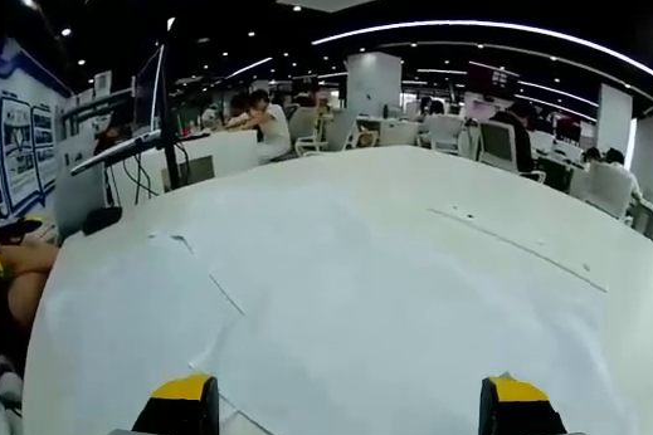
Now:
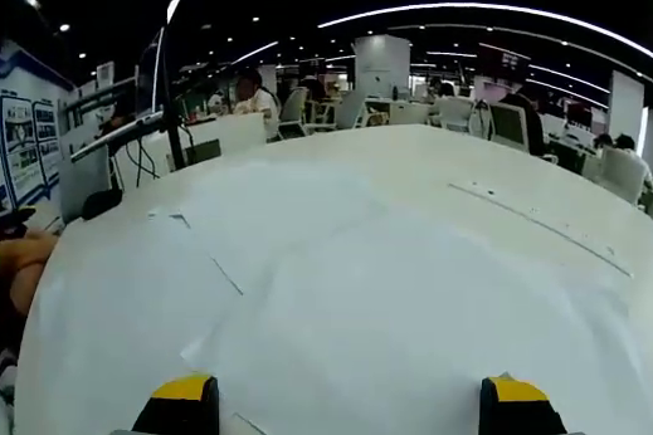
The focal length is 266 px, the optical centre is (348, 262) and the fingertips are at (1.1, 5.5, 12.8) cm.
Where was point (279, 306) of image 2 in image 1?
[275, 324]
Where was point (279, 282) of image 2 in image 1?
[275, 302]
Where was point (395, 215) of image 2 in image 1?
[383, 240]
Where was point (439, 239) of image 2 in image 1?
[419, 264]
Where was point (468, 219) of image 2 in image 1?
[448, 244]
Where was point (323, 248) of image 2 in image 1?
[314, 271]
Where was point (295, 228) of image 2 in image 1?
[288, 252]
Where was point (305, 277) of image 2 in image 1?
[297, 298]
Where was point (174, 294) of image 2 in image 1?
[178, 312]
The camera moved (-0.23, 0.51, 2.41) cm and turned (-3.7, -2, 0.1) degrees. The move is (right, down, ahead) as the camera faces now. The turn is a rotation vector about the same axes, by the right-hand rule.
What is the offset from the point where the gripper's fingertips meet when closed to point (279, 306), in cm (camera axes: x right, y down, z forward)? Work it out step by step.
In image 1: (275, 324)
Lens distortion: small
Corrected for the turn = (275, 324) rotated by (3.7, 2, -0.1) degrees = (286, 306)
Parallax in x = 286 − 279 = 7 px, too small to triangulate
Depth by eye ≈ 16.1 cm
Right of the camera = (x − centre x) × depth ÷ focal length = (279 − 348) × 16.1 ÷ 266 = -4.2 cm
Down from the camera = (y − centre y) × depth ÷ focal length = (306 − 262) × 16.1 ÷ 266 = 2.7 cm
Offset = (right, down, depth) − fingertips = (-4.2, 2.7, 16.1) − (1.1, 5.5, 12.8) = (-5.3, -2.8, 3.3) cm
Between the fingers? no
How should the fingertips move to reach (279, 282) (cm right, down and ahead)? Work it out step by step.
In image 1: (275, 302)
Lens distortion: small
Corrected for the turn = (275, 302) rotated by (3.7, 2, -0.1) degrees = (285, 284)
Parallax in x = 285 − 279 = 6 px, too small to triangulate
Depth by eye ≈ 17.9 cm
Right of the camera = (x − centre x) × depth ÷ focal length = (279 − 348) × 17.9 ÷ 266 = -4.6 cm
Down from the camera = (y − centre y) × depth ÷ focal length = (282 − 262) × 17.9 ÷ 266 = 1.3 cm
Offset = (right, down, depth) − fingertips = (-4.6, 1.3, 17.9) − (1.1, 5.5, 12.8) = (-5.7, -4.2, 5.1) cm
Between the fingers? no
